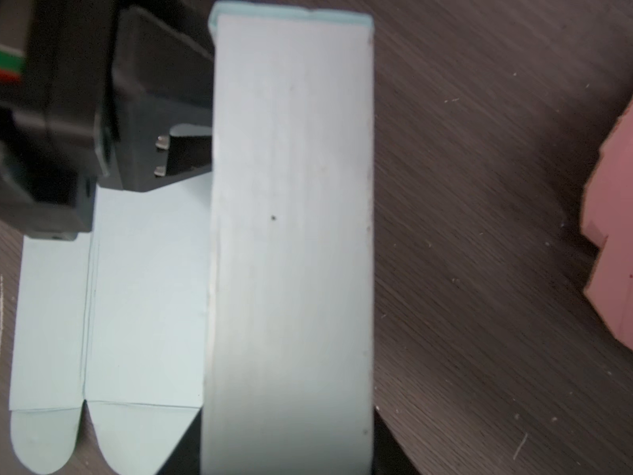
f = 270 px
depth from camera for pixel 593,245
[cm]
17.9 centimeters
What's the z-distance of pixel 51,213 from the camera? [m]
0.066 meters
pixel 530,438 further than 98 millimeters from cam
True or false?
true
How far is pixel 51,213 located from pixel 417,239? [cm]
17.1 centimeters
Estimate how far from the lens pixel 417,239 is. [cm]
17.1 centimeters
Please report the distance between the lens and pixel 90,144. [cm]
5.4 centimeters
